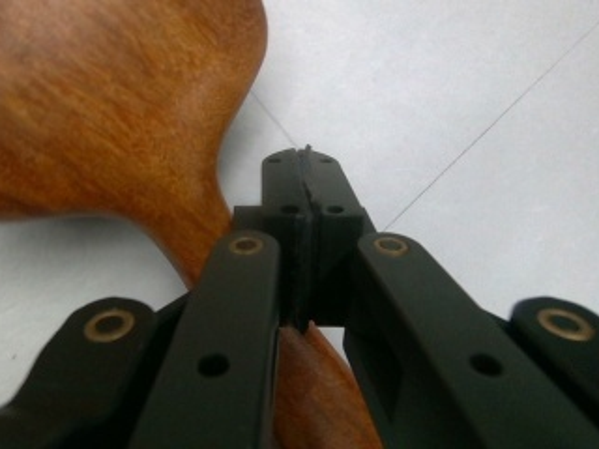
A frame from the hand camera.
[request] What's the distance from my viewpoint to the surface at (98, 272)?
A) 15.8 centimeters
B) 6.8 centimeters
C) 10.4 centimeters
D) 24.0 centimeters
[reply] C) 10.4 centimeters
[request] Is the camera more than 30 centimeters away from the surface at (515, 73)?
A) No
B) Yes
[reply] A) No
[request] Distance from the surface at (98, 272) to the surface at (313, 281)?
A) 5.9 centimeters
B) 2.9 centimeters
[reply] A) 5.9 centimeters
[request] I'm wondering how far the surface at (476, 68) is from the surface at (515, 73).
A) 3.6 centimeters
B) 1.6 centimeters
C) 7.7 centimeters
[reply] B) 1.6 centimeters
